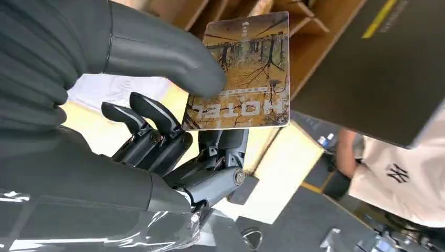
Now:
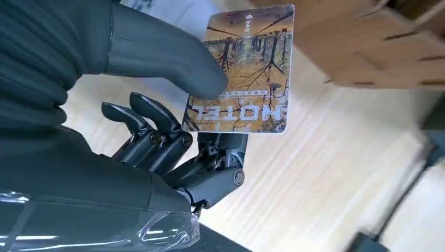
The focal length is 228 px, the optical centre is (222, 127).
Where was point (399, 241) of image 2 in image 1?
[267, 171]
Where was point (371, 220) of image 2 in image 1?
[250, 161]
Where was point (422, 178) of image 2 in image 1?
[281, 132]
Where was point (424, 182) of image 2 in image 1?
[282, 134]
